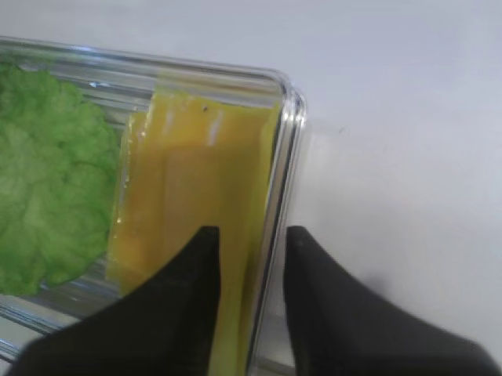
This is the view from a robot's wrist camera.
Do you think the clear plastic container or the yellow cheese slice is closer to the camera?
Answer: the yellow cheese slice
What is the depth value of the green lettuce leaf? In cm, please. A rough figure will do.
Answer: 20 centimetres
